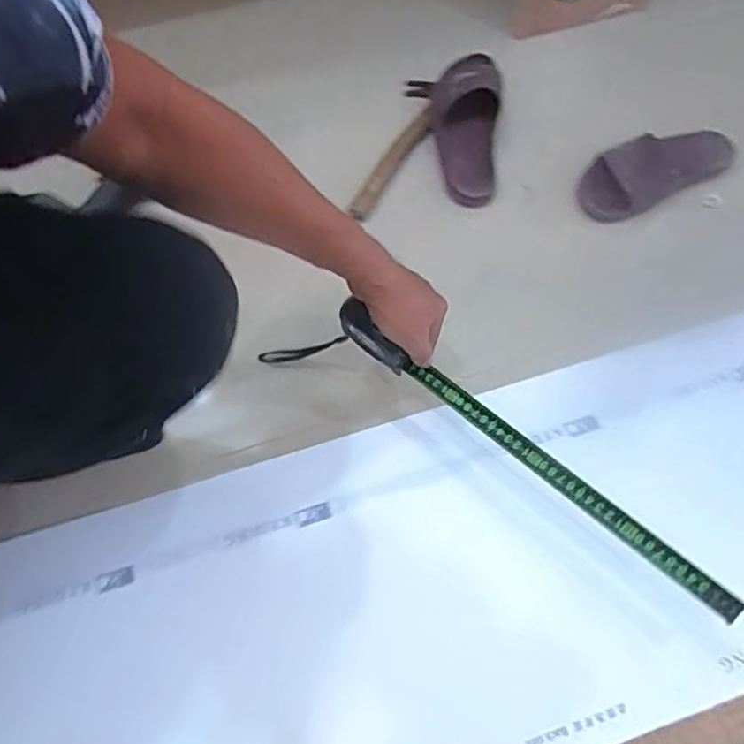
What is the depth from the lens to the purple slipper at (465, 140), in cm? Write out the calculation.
Opposite edges: (475, 53), (464, 207)
True size across the line of sight ≈ 22.1 cm
Apparent size = √((475 − 464)² + (207 − 53)²) = 154 px
Focal length ≈ 560 px
Depth = focal length × true size / apparent size = 560 × 22.1 / 154 = 80.4 cm
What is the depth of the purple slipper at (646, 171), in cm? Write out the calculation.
Opposite edges: (577, 204), (727, 137)
True size across the line of sight ≈ 22.7 cm
Apparent size = √((727 − 577)² + (204 − 137)²) = 164 px
Depth = focal length × true size / apparent size = 560 × 22.7 / 164 = 77.5 cm
